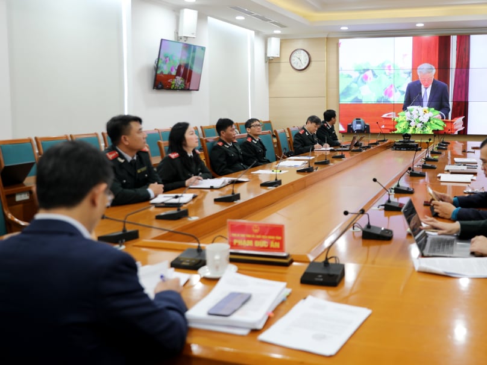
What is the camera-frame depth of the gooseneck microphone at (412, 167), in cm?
402.0
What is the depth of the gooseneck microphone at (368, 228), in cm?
214.5
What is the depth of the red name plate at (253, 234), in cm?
177.8
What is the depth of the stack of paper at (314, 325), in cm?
126.3
